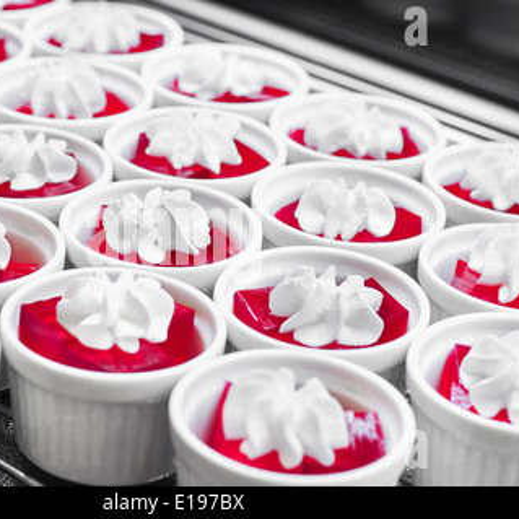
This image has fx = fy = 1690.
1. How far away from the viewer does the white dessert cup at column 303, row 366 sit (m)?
0.652
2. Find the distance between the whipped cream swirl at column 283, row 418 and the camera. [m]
0.614
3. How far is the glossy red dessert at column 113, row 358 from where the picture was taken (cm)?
65.6
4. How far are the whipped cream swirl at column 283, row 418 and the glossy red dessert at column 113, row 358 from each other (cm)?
7.8
